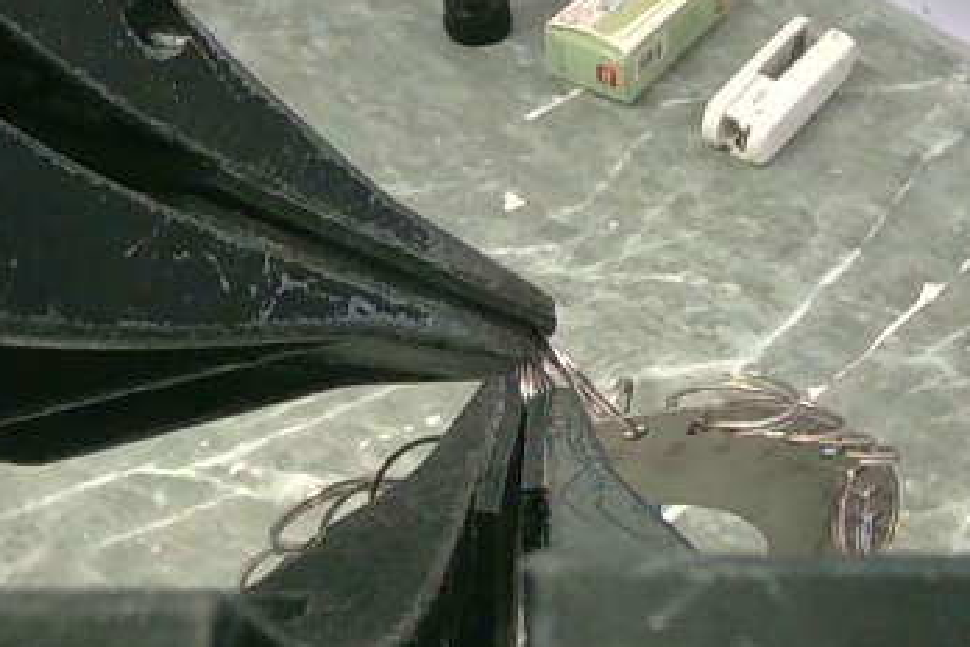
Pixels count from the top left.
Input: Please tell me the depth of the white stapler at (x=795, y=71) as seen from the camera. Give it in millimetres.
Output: Around 580 mm
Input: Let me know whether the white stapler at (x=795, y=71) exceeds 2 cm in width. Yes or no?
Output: Yes
